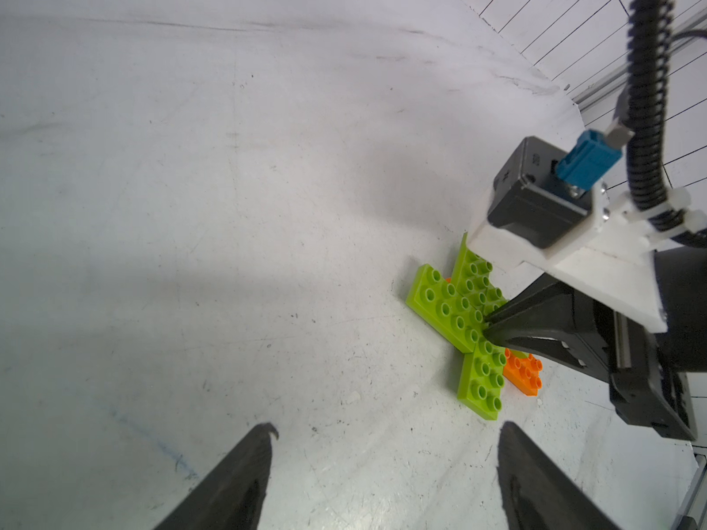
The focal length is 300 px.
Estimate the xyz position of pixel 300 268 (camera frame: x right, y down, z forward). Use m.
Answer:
(-0.031, 0.002, 0.177)

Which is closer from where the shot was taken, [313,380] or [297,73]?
[313,380]

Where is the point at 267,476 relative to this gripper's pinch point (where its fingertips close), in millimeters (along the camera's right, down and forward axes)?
(-33, 13, 2)

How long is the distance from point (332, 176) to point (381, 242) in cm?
5.6

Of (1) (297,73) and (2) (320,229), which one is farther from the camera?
(1) (297,73)

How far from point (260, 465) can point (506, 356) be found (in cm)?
20.8

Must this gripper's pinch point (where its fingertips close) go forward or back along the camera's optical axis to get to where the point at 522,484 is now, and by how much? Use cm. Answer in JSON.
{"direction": "back", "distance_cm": 2.0}

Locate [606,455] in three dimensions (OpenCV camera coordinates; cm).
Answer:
(28.1, 19.9, 31.5)

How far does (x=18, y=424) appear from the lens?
10.6cm

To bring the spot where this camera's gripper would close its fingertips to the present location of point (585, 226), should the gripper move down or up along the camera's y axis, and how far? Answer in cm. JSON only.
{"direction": "up", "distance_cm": 6.4}

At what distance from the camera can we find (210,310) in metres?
0.146

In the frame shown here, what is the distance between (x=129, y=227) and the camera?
0.138 metres

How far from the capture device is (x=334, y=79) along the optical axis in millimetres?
238

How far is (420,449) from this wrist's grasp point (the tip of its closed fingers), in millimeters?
118

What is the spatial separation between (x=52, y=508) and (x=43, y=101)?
147 millimetres

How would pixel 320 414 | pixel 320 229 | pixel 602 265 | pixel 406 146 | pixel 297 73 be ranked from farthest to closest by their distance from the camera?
pixel 406 146
pixel 297 73
pixel 320 229
pixel 320 414
pixel 602 265

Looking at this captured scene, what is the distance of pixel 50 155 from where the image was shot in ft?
0.427

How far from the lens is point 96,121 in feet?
0.467

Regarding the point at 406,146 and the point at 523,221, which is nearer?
the point at 523,221

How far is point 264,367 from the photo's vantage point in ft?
0.499

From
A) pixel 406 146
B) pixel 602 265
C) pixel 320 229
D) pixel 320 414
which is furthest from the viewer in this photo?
pixel 406 146

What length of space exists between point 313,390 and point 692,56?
88.6 cm

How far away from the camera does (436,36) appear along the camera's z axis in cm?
36.0

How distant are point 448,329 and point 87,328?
189 millimetres

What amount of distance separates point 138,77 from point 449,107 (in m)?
0.287

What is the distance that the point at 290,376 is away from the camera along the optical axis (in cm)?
15.8

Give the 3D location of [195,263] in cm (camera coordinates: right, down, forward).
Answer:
(-7.5, 0.0, 14.8)
